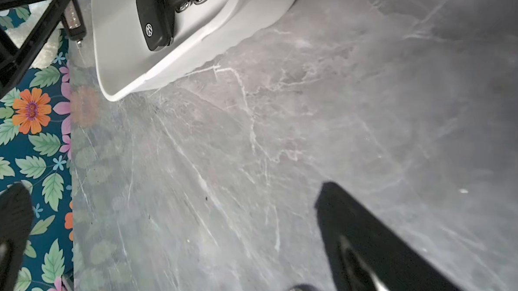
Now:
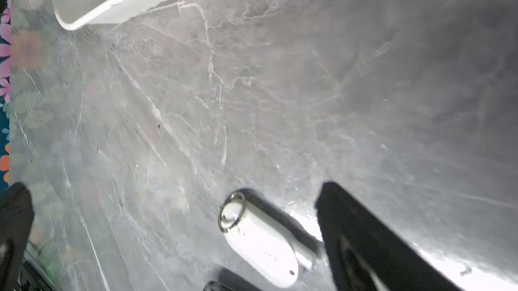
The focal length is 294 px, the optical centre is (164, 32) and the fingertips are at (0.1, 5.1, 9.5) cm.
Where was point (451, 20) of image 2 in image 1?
out of view
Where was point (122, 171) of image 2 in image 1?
[174, 245]
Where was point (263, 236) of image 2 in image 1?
out of view
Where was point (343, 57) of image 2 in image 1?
[400, 134]
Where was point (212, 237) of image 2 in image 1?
out of view
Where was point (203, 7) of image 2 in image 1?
[238, 72]
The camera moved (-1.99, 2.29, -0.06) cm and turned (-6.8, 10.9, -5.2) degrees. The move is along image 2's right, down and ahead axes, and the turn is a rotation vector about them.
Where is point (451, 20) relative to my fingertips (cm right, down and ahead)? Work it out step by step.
Same point in image 1: out of view, so can't triangulate
Depth by eye ≈ 13.1 cm
Right of the camera = (x − centre x) × depth / focal length = (451 − 164) × 13.1 / 294 = 12.8 cm
Down from the camera = (y − centre y) × depth / focal length = (20 − 32) × 13.1 / 294 = -0.5 cm
Offset = (right, down, depth) − fingertips = (12.8, -0.5, 13.1) − (0.1, 5.1, 9.5) = (12.7, -5.6, 3.6) cm
Between the fingers? no
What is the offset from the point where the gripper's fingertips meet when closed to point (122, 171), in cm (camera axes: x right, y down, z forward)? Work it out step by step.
Same point in image 1: (174, 245)
Lens distortion: small, but non-square pixels can throw off triangulation
Depth by eye ≈ 31.1 cm
Right of the camera ≈ -4.5 cm
Down from the camera ≈ 13.8 cm
Offset = (right, down, depth) − fingertips = (-4.5, 13.8, 31.1) − (0.1, 5.1, 9.5) = (-4.6, 8.7, 21.6) cm
Between the fingers? no
